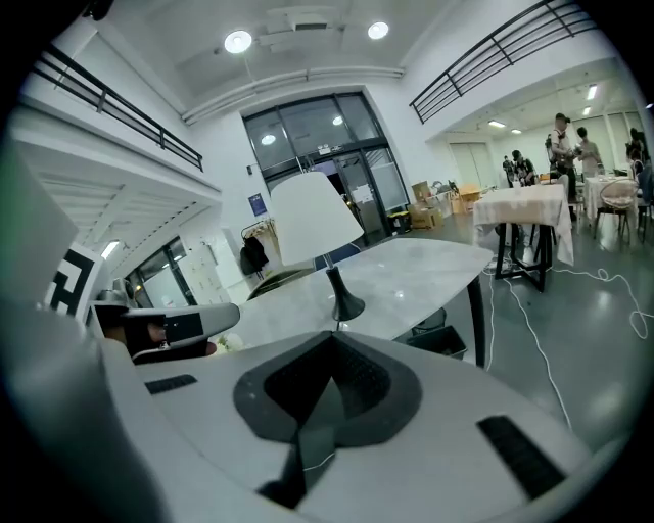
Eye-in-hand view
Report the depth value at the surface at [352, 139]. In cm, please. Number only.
354.5
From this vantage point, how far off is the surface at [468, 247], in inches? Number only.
17.6
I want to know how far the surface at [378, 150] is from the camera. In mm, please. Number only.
3734
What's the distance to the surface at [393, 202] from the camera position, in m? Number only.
4.002
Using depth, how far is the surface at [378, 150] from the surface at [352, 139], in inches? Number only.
31.9
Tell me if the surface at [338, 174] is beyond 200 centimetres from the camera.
Yes.
